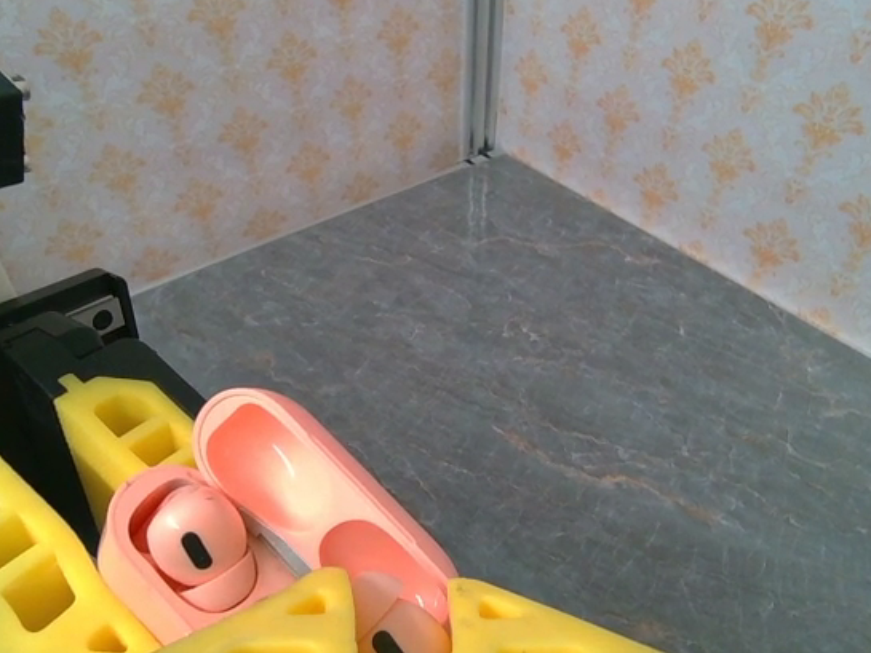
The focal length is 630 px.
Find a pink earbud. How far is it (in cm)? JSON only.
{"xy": [198, 546], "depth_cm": 10.3}
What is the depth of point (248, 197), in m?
0.757
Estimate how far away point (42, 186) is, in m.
0.620
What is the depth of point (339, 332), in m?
0.596
